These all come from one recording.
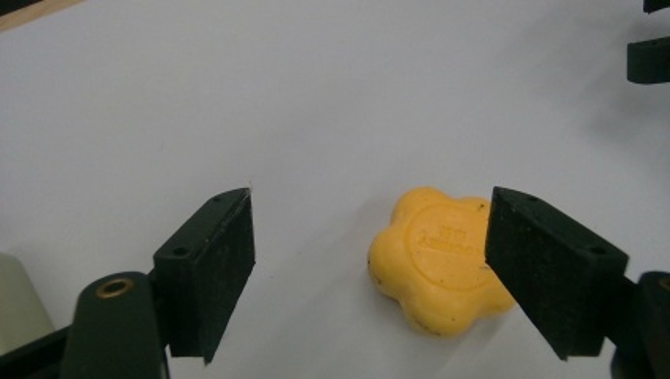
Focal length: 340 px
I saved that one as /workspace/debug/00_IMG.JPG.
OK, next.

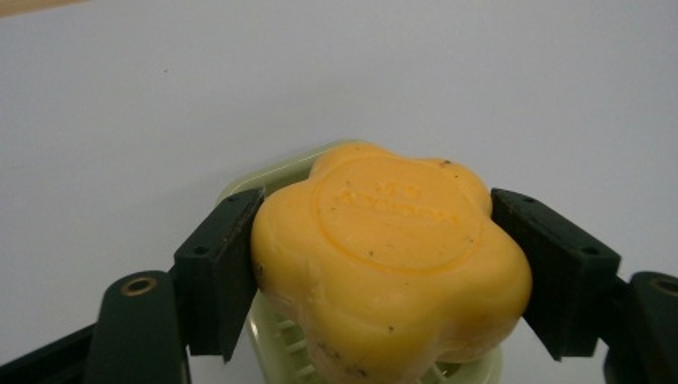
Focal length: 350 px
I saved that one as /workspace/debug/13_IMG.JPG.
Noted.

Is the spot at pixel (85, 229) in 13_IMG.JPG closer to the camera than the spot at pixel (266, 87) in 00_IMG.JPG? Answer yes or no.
yes

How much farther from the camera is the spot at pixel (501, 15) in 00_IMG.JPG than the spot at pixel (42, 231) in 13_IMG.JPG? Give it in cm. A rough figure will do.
10

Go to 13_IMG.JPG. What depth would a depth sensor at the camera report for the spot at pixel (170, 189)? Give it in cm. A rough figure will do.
19

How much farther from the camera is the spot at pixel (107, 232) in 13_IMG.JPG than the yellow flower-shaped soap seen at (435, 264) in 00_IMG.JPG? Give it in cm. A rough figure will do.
4

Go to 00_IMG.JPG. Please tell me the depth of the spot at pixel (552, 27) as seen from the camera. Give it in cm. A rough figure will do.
27

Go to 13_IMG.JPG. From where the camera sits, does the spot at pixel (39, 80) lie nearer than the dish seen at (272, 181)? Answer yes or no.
no

